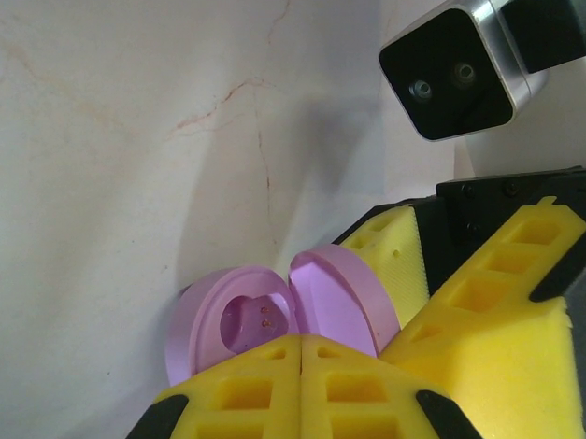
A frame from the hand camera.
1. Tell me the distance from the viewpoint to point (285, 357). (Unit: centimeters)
Point (285, 357) sits about 8 cm away.
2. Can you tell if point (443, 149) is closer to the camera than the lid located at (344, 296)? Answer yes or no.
no
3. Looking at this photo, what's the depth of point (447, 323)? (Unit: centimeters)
Close to 8 cm.
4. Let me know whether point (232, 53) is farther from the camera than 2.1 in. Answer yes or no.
yes
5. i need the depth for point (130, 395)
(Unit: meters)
Point (130, 395) sits about 0.09 m away.
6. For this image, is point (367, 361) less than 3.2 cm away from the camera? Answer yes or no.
no
